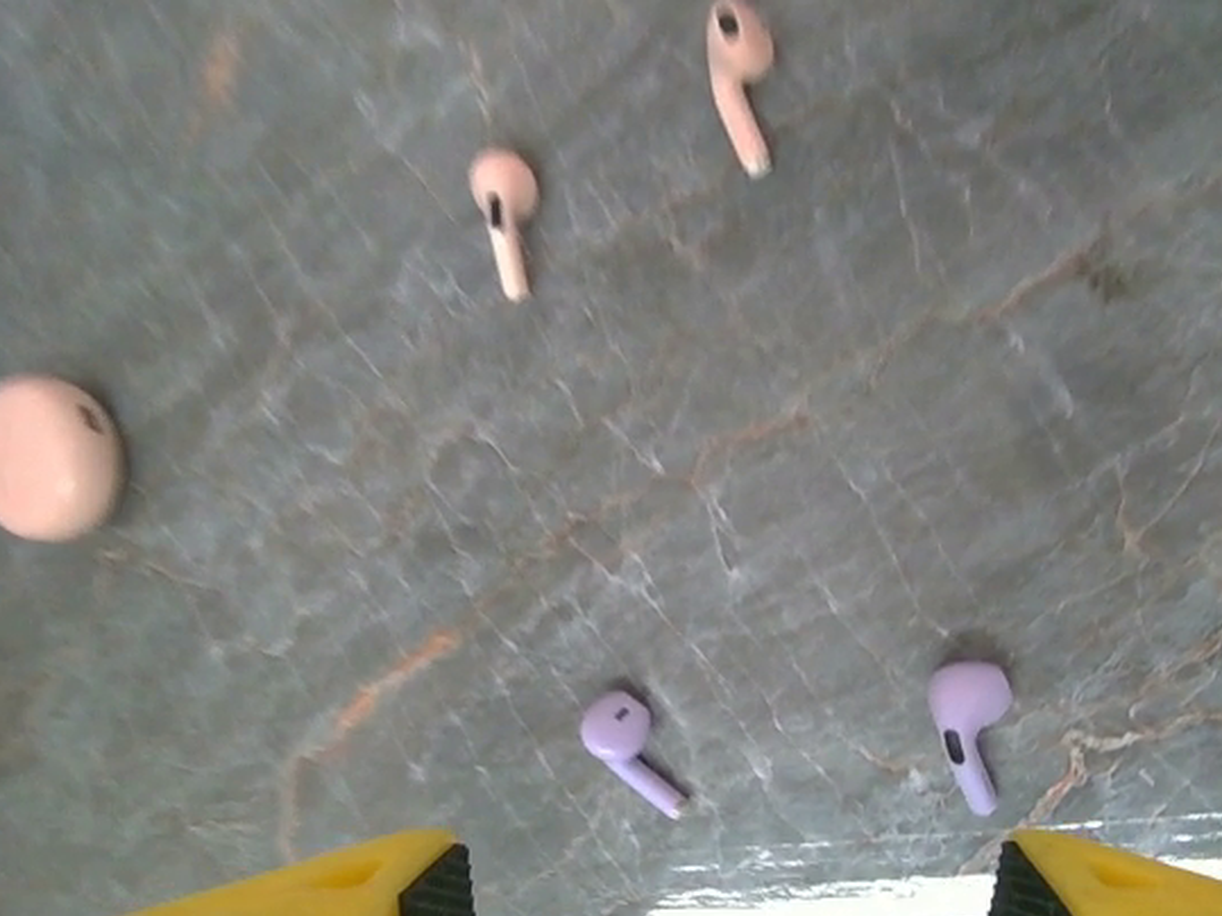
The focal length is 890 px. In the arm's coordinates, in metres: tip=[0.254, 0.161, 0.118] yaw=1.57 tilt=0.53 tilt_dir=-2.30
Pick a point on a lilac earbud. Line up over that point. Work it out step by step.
Lilac earbud: at (969, 692)
Going straight down, the gripper lands at: (925, 653)
Error right in the image ≈ 0.011 m
Error up in the image ≈ -0.005 m
Image right, in the arm's axes = (cos(yaw), sin(yaw)) = (cos(1.57), sin(1.57)) = (0.001, 1.000)
Image up, in the arm's axes = (-sin(yaw), cos(yaw)) = (-1.000, 0.001)
Move = error right · image right + error up · image up = 0.011 · (0.001, 1.000) + (-0.005) · (-1.000, 0.001) = (0.005, 0.011) m
New position = tip + move = (0.254, 0.161) + (0.005, 0.011) = (0.259, 0.172) m
Length of the move = √(0.005² + 0.011²) = 0.012 m
Already lined up (within 0.02 m)? 0.012 < 0.02, so yes
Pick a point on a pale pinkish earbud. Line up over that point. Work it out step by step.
Pale pinkish earbud: at (742, 46)
Going straight down, the gripper lands at: (925, 653)
Error right in the image ≈ -0.034 m
Error up in the image ≈ 0.122 m
Image right, in the arm's axes = (cos(yaw), sin(yaw)) = (cos(1.57), sin(1.57)) = (0.001, 1.000)
Image up, in the arm's axes = (-sin(yaw), cos(yaw)) = (-1.000, 0.001)
Move = error right · image right + error up · image up = -0.034 · (0.001, 1.000) + 0.122 · (-1.000, 0.001) = (-0.122, -0.034) m
New position = tip + move = (0.254, 0.161) + (-0.122, -0.034) = (0.132, 0.127) m
Length of the move = √((-0.122)² + (-0.034)²) = 0.127 m
Already lined up (within 0.02 m)? 0.127 ≥ 0.02, so no
